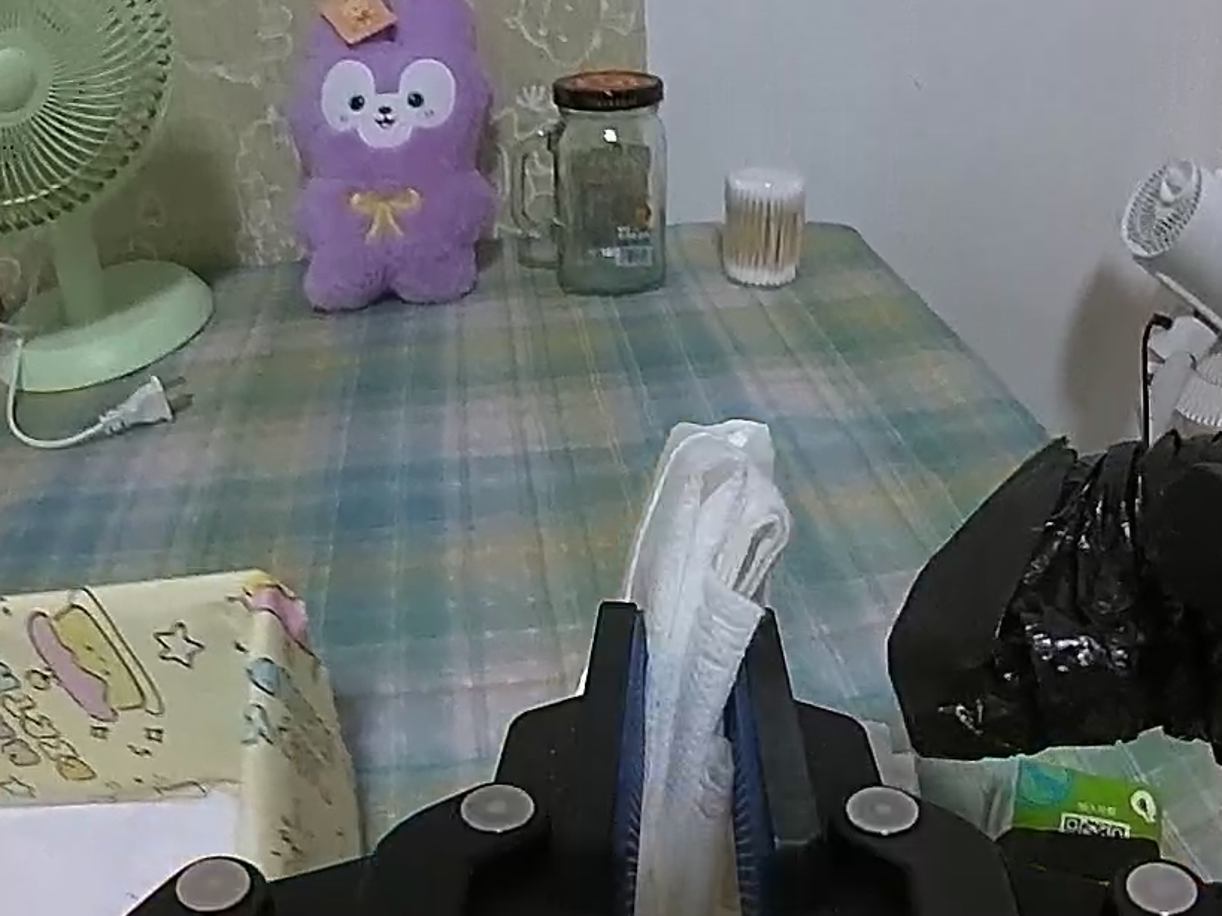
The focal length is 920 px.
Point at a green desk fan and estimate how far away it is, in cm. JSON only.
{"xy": [5, 60], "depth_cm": 36.6}
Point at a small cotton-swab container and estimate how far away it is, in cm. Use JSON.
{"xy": [758, 202], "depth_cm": 60.5}
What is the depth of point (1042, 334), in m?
0.86
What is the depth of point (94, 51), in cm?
40.8
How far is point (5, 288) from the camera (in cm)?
61.8
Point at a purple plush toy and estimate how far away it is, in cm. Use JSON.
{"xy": [385, 114], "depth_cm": 55.8}
